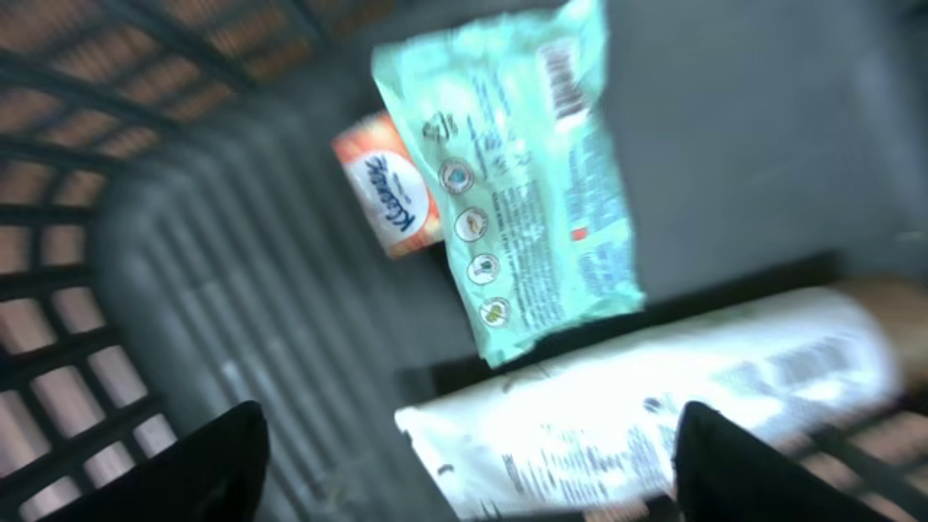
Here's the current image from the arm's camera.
* **gripper-frame offset to the green packet (inches; positive means right and down and forward):** 0.3, -2.2, 3.6
